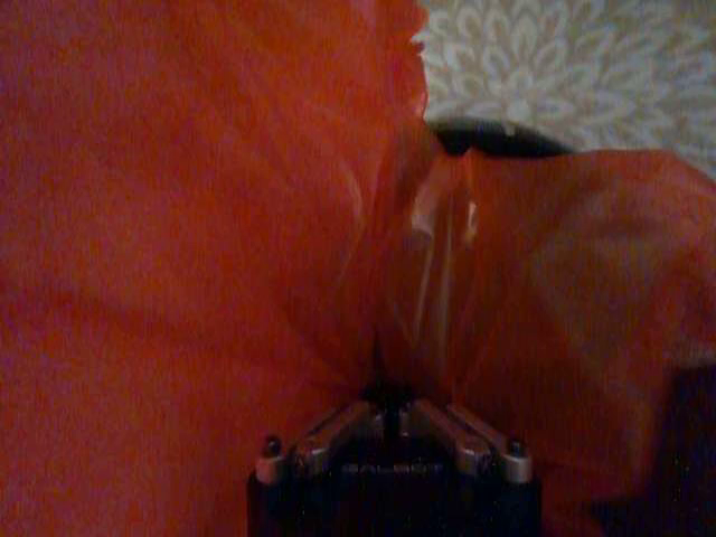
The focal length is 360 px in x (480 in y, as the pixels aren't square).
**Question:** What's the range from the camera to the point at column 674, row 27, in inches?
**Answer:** approx. 17.7 inches

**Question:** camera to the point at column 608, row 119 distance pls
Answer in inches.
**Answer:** approx. 17.3 inches

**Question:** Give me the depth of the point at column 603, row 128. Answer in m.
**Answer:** approx. 0.437 meters

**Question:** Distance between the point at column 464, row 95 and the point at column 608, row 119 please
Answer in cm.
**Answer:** approx. 17.8 centimeters

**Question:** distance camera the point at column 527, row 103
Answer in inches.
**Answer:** approx. 18.9 inches

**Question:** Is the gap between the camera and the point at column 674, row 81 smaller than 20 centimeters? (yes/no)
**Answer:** no

